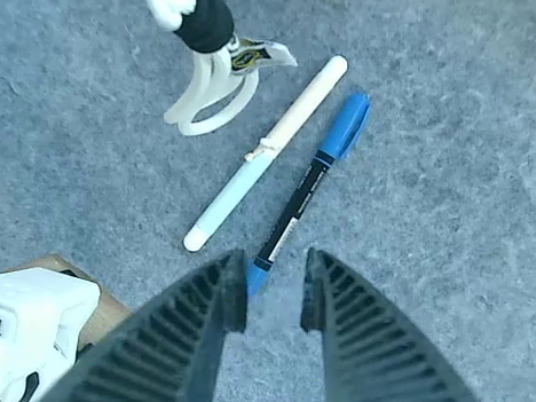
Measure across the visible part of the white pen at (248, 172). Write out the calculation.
Real size ≈ 14.4 cm
Opposite edges: (186, 248), (342, 58)
Size in pixels = √((342 - 186)² + (248 - 58)²) = 246 px
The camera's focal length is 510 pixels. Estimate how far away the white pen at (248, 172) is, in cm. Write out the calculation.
Depth = focal length × real size / size in pixels = 510 × 14.4 / 246 = 29.9 cm
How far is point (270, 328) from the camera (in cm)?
30.0
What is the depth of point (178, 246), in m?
0.310
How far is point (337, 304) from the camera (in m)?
0.109
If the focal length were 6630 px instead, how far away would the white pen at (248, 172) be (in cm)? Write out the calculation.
Depth = focal length × real size / size in pixels = 6630 × 14.4 / 246 = 388.1 cm
